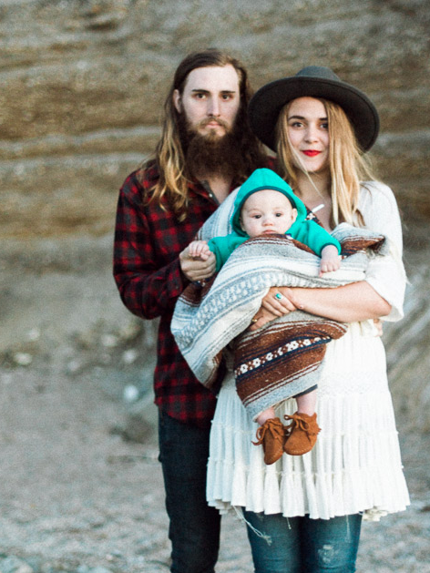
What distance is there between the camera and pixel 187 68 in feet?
8.80

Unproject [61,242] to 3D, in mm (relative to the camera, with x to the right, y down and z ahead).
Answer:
(-1332, -372, 7494)

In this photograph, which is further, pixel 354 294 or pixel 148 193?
pixel 148 193

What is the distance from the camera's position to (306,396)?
6.85 feet

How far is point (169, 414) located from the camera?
2.44 metres

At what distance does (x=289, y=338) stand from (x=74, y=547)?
258cm

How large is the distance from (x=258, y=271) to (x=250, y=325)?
155 millimetres

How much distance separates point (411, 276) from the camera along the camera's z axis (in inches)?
245

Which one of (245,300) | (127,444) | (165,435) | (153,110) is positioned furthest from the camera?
(153,110)

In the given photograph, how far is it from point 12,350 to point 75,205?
1.35 meters

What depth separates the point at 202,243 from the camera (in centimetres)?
224

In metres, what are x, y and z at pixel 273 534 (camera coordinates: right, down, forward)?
(0.15, 0.65, 2.17)

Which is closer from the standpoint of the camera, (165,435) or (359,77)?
(165,435)

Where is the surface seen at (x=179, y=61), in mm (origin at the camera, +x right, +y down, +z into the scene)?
(-275, -1760, 6833)

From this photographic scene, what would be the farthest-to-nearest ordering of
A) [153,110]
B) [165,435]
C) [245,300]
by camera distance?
[153,110], [165,435], [245,300]

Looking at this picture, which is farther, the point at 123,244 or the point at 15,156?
the point at 15,156

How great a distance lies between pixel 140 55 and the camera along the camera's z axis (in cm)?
693

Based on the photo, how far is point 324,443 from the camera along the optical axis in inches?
84.6

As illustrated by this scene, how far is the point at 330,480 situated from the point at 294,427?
0.62 ft

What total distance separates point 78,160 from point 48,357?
1673 millimetres

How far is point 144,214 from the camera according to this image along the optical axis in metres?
2.59

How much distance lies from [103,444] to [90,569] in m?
2.22

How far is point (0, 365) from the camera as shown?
24.0 feet
